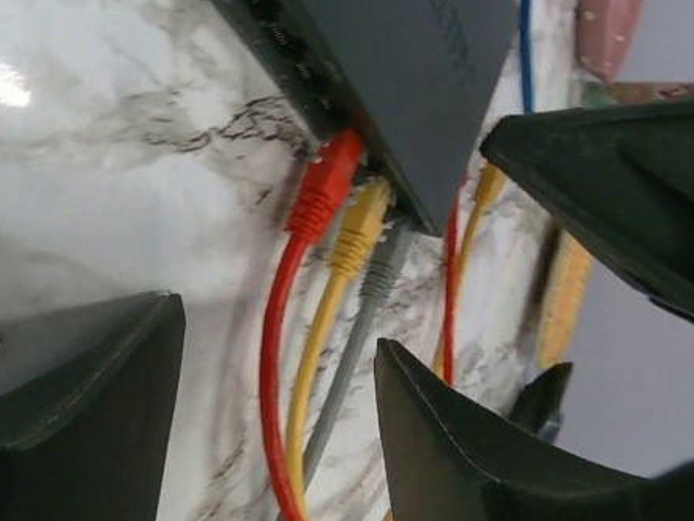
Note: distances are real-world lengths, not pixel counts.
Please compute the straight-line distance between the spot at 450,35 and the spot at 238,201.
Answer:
9.0 centimeters
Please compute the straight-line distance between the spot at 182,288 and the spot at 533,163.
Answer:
10.3 centimeters
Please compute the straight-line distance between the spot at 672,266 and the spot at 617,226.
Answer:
2.0 centimeters
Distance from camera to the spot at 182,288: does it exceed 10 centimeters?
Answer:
yes
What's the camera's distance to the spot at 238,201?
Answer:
16.5 centimeters
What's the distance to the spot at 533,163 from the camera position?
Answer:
17.8 centimeters
